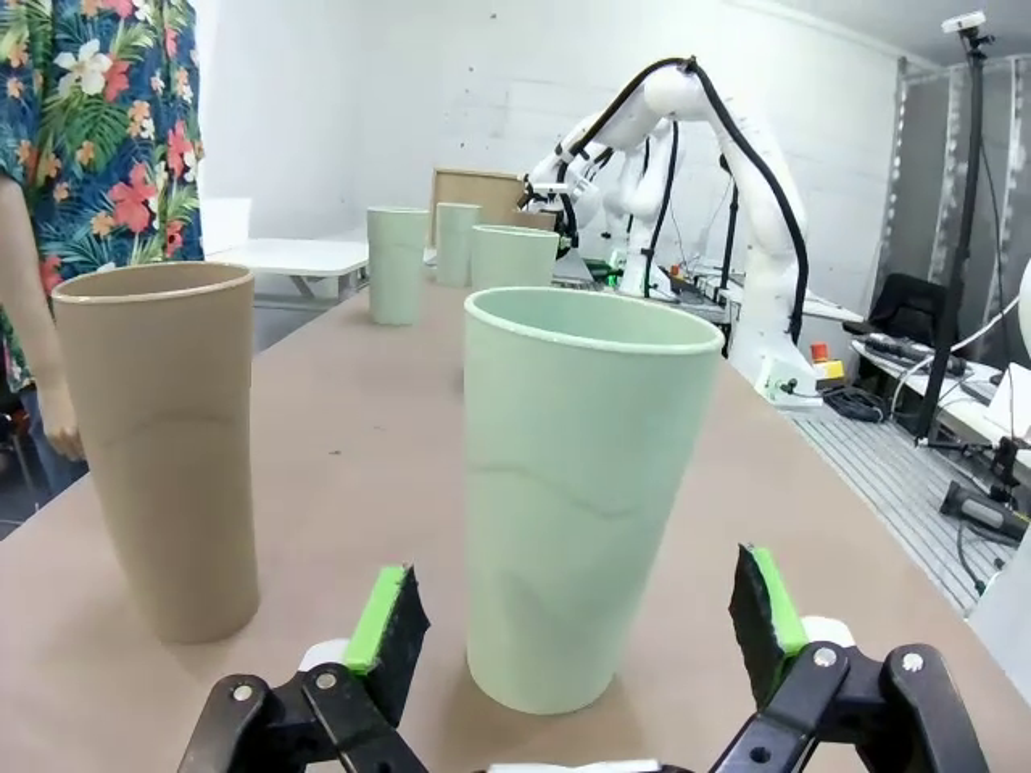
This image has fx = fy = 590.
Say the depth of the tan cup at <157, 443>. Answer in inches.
about 7.3 in

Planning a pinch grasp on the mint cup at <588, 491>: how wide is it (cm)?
about 7.3 cm

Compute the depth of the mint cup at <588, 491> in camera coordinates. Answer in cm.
about 17.7 cm

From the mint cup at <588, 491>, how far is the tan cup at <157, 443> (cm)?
about 15.5 cm

